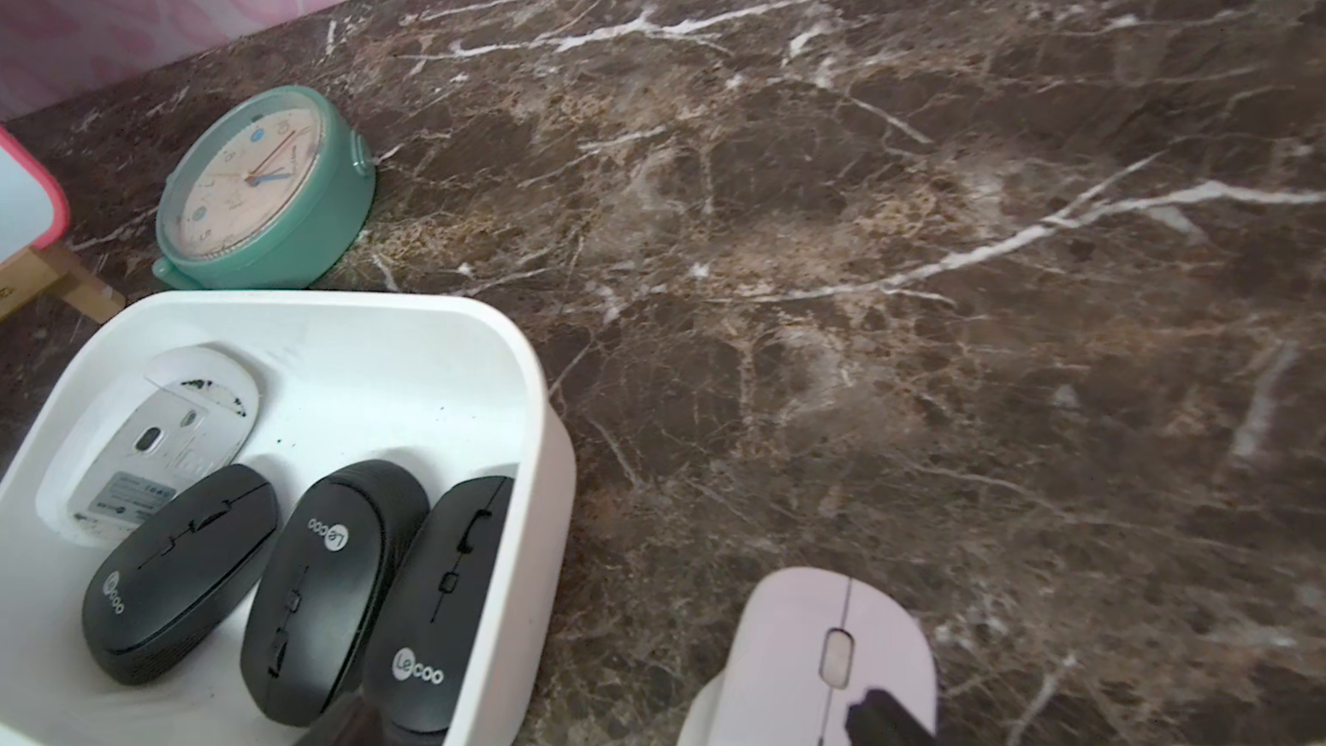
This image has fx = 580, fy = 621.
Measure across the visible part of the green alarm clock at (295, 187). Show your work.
Actual span ≈ 13.0 cm
Edge pixels: (165, 187), (374, 187)
Span in pixels = 374 − 165 = 209 px
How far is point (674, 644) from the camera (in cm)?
20.3
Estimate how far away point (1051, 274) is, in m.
0.21
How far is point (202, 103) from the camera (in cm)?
46.4
